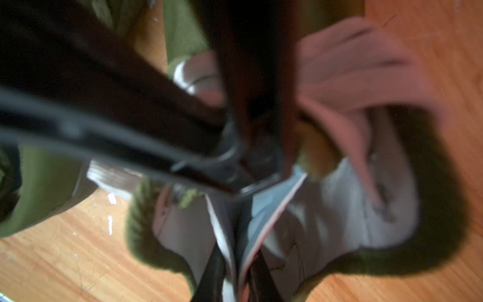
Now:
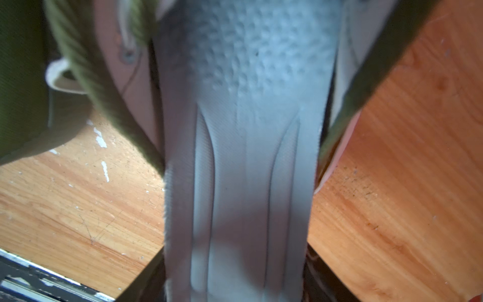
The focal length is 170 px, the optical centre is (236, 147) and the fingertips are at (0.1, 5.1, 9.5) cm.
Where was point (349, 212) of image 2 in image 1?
[340, 290]
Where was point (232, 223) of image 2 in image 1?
out of view
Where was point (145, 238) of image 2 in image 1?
[135, 294]
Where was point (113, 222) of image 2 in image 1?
[107, 273]
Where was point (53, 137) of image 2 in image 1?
[73, 202]
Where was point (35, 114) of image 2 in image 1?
[65, 189]
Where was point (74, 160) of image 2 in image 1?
[83, 212]
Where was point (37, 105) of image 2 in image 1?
[68, 183]
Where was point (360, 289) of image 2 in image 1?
out of view
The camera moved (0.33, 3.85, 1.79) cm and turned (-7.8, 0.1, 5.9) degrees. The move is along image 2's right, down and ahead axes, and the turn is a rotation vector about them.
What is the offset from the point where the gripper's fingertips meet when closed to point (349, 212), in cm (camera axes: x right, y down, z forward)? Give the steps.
In image 1: (340, 290)
Lens distortion: small, but non-square pixels can throw off triangulation
Depth by eye: about 16.9 cm
Right of the camera: about 11.3 cm
Down from the camera: about 6.1 cm
From the fingertips = (right, down, depth) - fingertips = (11.3, 6.1, 16.9) - (0.1, 5.1, 9.5) = (11.2, 1.0, 7.4) cm
Between the fingers? no
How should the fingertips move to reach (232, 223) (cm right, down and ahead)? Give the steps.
In image 1: out of view, so can't triangulate
Depth by eye: about 6.7 cm
Right of the camera: about -0.1 cm
Down from the camera: about 2.8 cm
From the fingertips = (right, down, depth) - fingertips = (-0.1, 2.8, 6.7) - (0.1, 5.1, 9.5) = (-0.2, -2.3, -2.8) cm
Between the fingers? no
